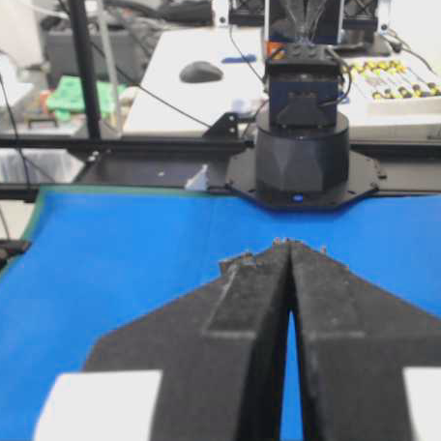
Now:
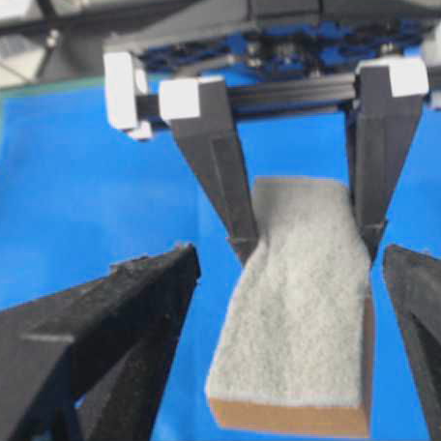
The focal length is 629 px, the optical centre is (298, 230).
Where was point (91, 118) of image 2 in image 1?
[118, 214]
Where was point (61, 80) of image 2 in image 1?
[97, 185]
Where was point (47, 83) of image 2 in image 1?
[86, 185]
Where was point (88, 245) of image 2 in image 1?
[103, 302]
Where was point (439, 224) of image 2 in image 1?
hidden
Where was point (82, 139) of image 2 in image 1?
[109, 228]
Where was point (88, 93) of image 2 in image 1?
[118, 197]
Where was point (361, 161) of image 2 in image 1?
moved
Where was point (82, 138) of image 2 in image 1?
[109, 227]
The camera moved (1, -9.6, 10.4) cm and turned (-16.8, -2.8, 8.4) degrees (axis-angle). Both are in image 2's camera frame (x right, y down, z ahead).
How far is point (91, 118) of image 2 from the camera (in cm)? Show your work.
In image 1: (118, 214)
Lens distortion: small
Without the rotation = (118, 214) rotated by (16.8, 2.8, -8.4) degrees = (129, 51)
Shift in y = 51 - 118 = -67 px
Pixels from centre = 51 - 230 = -179 px
Depth = (focal length * move down - pixels from centre * move ahead) / shift = (629 * (-9.6) - (-179) * 10.4) / (-67) = (-6038.4 - (-1861.6)) / (-67) = -4176.8 / (-67) = 62.3 cm
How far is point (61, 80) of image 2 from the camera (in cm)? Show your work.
In image 1: (97, 185)
Lens distortion: small
Without the rotation = (97, 185) rotated by (16.8, 2.8, -8.4) degrees = (101, 23)
Shift in y = 23 - 80 = -57 px
Pixels from centre = 23 - 230 = -207 px
Depth = (focal length * move down - pixels from centre * move ahead) / shift = (629 * (-9.6) - (-207) * 10.4) / (-57) = (-6038.4 - (-2152.8)) / (-57) = -3885.6 / (-57) = 68.2 cm
